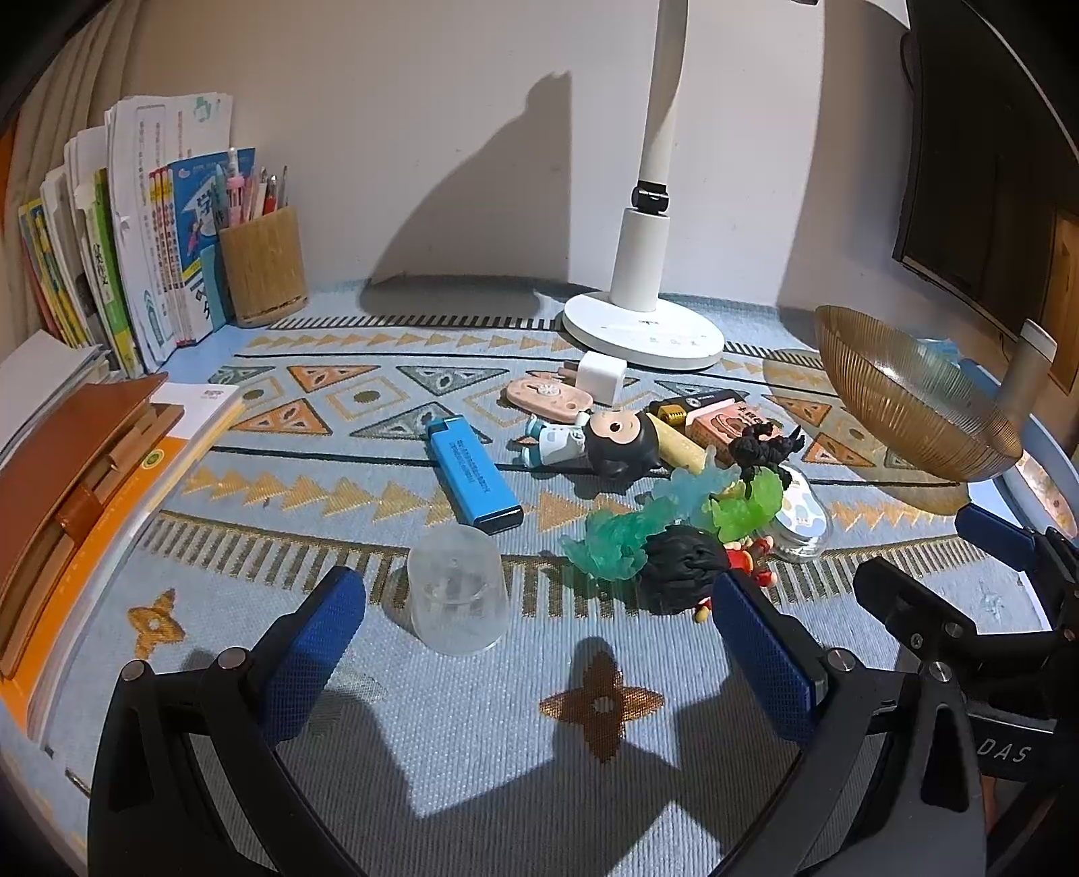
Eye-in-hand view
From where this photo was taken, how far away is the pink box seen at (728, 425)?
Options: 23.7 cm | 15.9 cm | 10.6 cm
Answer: 23.7 cm
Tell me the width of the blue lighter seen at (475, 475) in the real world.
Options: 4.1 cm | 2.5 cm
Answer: 2.5 cm
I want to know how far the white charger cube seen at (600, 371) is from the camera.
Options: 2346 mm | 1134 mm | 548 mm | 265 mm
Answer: 265 mm
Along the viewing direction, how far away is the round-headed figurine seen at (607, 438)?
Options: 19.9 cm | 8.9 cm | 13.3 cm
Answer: 19.9 cm
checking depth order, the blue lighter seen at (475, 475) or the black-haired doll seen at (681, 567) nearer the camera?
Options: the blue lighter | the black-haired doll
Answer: the black-haired doll
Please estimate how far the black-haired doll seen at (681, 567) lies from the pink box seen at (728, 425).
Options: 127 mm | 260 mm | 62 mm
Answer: 127 mm
